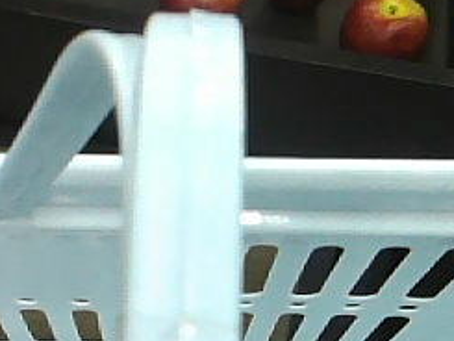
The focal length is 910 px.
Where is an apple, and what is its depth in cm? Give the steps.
Pixel: (384, 25)
Opposite edges: (347, 14), (427, 30)
Apparent size = sqrt((427 - 347)**2 + (30 - 14)**2) = 82 px
Physical size ~ 7.2 cm
Depth = focal length * physical size / apparent size = 910 * 7.2 / 82 = 79.9 cm
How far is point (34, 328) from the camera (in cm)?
32.8
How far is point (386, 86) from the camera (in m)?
0.758
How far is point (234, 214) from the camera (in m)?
0.098
